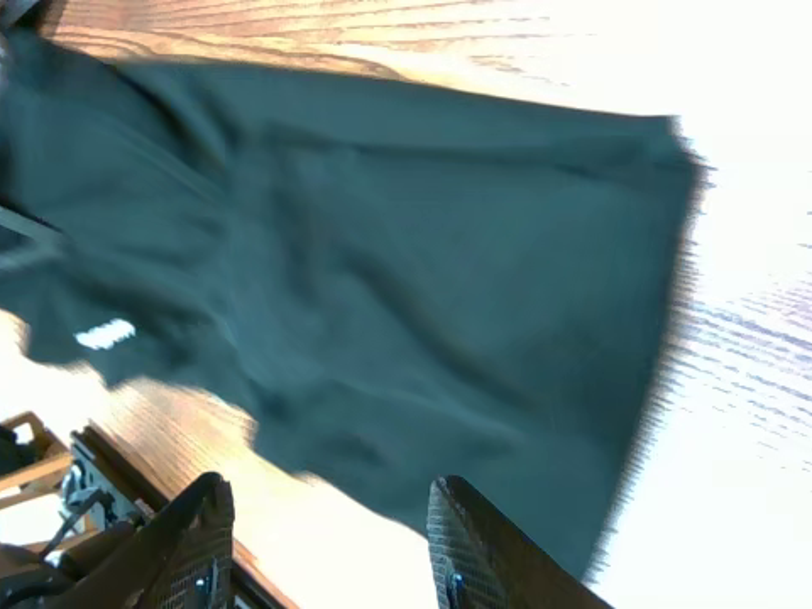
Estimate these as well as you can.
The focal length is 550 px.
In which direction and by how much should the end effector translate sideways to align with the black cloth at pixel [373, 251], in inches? Right: 0.8 in.
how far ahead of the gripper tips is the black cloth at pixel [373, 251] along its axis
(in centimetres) 18.7 cm.
